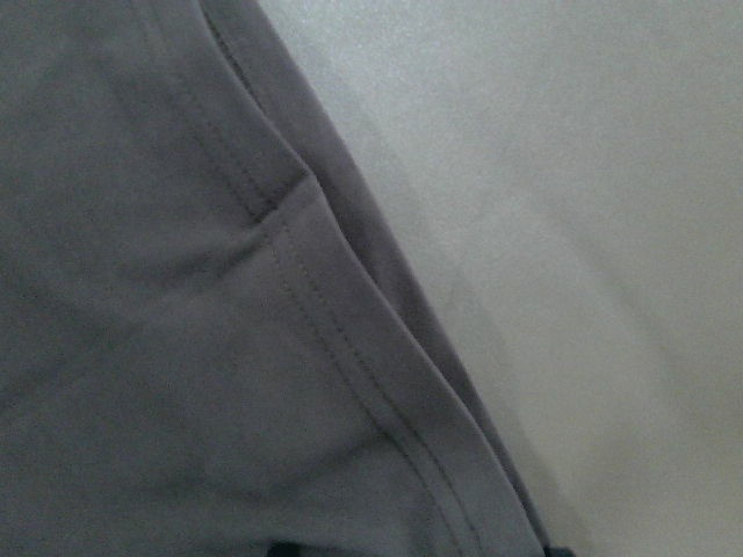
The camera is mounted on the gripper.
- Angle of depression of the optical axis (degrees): 84
